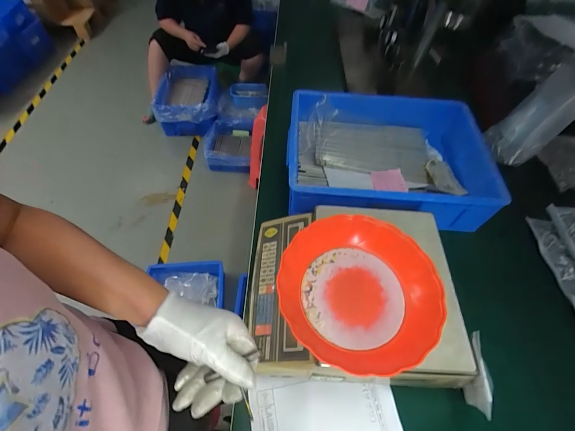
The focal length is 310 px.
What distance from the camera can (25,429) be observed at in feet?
0.573

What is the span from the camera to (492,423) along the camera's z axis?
22.44 inches

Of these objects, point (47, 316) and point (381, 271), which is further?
point (381, 271)

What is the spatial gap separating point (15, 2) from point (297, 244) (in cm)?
202.5

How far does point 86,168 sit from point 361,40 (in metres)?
1.570

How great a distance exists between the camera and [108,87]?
1.595 metres

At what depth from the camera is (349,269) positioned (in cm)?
45.0

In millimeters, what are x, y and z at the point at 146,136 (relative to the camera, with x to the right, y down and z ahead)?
(-737, -414, 1594)

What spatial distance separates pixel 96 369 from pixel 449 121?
0.748 meters

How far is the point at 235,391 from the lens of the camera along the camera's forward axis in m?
0.278

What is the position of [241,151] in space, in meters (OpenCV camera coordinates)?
(-0.222, -0.304, 1.461)

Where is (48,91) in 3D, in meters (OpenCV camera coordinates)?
(-1.222, -0.632, 1.558)

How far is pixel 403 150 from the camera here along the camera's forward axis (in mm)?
681

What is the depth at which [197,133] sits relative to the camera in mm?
1529

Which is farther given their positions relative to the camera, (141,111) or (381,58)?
(141,111)

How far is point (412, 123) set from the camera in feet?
2.314

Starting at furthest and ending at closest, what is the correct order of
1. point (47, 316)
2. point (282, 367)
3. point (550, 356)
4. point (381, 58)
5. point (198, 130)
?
point (198, 130) > point (381, 58) > point (550, 356) > point (282, 367) > point (47, 316)

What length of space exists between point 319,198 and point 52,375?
43.6 centimetres

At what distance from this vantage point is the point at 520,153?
0.668 metres

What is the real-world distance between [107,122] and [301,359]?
1718 millimetres

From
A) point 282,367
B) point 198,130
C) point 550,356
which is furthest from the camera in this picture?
point 198,130

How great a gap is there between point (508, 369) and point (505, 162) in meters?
0.436

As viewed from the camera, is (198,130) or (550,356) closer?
(550,356)
